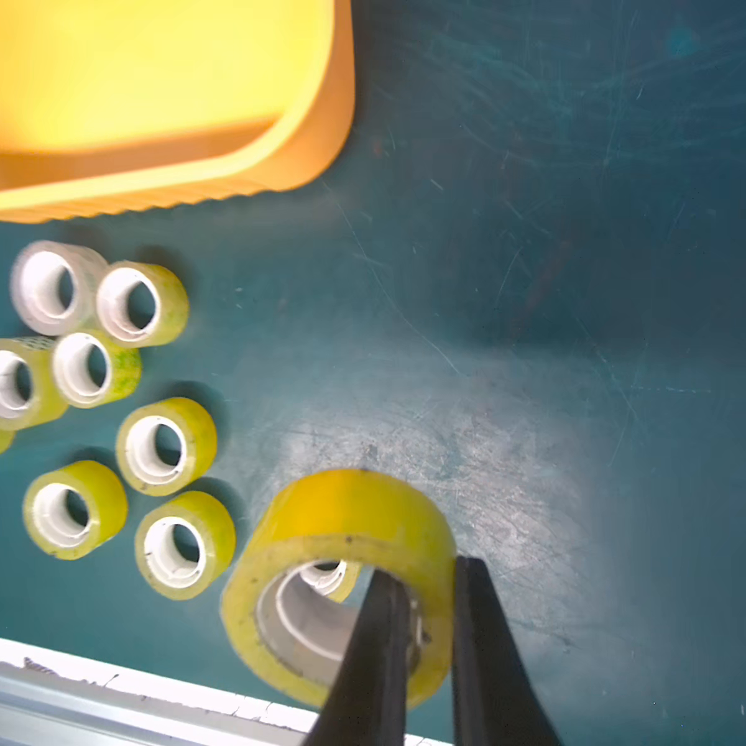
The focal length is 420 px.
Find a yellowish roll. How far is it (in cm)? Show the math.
Pixel: (178, 413)
Edges: (118, 462), (216, 432)
Span in pixels = √((216 - 118)² + (462 - 432)²) = 102 px
Real span ≈ 5.3 cm
Depth = focal length · real span / span in pixels = 420 · 5.3 / 102 = 21.8 cm
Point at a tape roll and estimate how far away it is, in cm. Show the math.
Pixel: (66, 537)
Edges: (59, 469), (91, 551)
Span in pixels = √((91 - 59)² + (551 - 469)²) = 88 px
Real span ≈ 4.5 cm
Depth = focal length · real span / span in pixels = 420 · 4.5 / 88 = 21.5 cm
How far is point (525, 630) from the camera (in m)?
0.213
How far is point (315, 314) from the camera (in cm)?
21.8
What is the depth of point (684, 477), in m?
0.198
